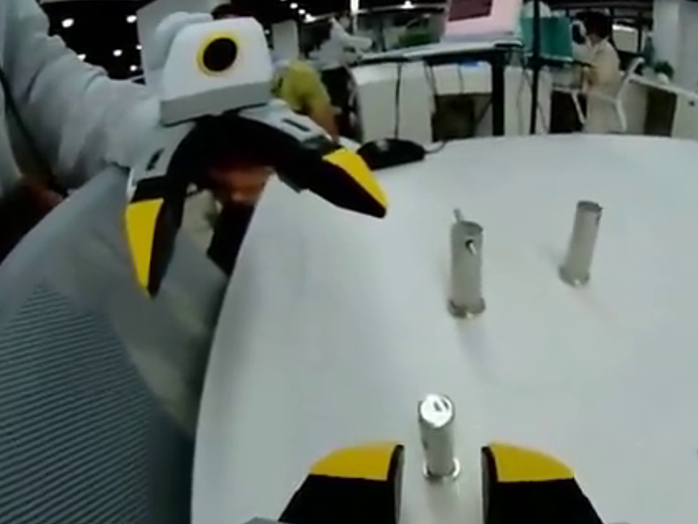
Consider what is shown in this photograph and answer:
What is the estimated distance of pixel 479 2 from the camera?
611 mm

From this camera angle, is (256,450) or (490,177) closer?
(256,450)

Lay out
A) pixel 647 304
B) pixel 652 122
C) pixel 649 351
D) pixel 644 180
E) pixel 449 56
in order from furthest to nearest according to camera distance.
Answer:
pixel 652 122, pixel 449 56, pixel 644 180, pixel 647 304, pixel 649 351

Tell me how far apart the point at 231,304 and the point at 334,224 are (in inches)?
5.47

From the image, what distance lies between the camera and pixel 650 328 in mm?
170

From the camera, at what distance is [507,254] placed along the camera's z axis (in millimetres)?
273

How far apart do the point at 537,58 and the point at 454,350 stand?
186.6cm

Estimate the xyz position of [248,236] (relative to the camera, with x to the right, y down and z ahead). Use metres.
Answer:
(-0.119, -0.031, 0.398)

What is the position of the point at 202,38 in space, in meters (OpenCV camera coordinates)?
(-0.096, -0.132, 0.164)

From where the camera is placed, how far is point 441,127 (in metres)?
2.37

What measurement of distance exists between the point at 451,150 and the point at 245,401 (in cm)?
46.7

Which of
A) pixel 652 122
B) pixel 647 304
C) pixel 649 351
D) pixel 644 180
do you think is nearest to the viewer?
pixel 649 351

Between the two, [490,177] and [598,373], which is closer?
[598,373]

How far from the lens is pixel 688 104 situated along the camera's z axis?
172.5 cm

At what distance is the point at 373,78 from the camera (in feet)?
6.09

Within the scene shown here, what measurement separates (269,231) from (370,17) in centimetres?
514.5

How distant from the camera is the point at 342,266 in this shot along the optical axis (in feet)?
1.00

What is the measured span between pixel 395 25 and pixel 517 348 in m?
5.25

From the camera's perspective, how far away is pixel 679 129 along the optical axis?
6.345 feet

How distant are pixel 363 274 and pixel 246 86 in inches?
6.82

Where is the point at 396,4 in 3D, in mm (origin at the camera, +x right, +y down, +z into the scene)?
(429, -3790, 4068)

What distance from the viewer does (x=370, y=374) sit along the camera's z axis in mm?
204
